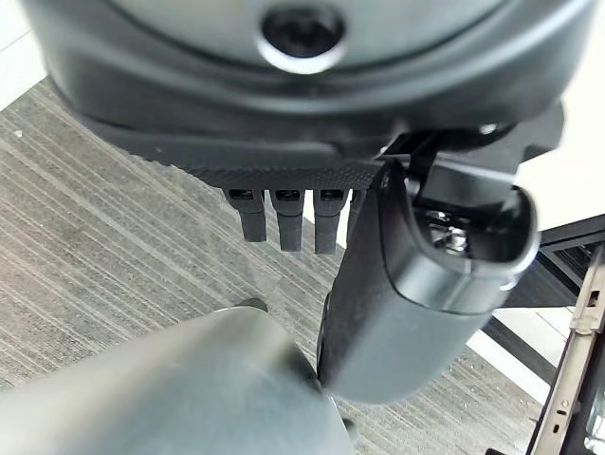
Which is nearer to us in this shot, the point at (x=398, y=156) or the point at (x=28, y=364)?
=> The point at (x=398, y=156)
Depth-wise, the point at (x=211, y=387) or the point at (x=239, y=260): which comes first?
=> The point at (x=211, y=387)
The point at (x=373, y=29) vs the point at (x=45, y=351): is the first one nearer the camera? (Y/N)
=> Y
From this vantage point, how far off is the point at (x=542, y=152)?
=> About 59 mm
